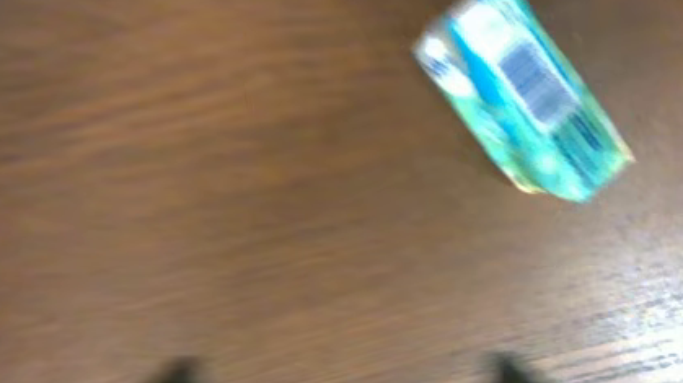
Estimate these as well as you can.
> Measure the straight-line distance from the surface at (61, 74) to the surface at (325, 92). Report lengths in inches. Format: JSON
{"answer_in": 4.0}
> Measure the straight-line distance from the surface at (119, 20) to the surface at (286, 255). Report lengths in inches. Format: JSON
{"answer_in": 4.4}
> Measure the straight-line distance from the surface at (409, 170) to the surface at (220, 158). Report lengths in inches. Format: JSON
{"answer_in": 3.0}
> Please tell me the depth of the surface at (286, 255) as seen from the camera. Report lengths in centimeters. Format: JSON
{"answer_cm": 21.7}
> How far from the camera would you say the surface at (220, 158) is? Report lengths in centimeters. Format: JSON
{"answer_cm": 21.1}
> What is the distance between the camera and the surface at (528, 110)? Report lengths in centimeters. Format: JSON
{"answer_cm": 16.8}
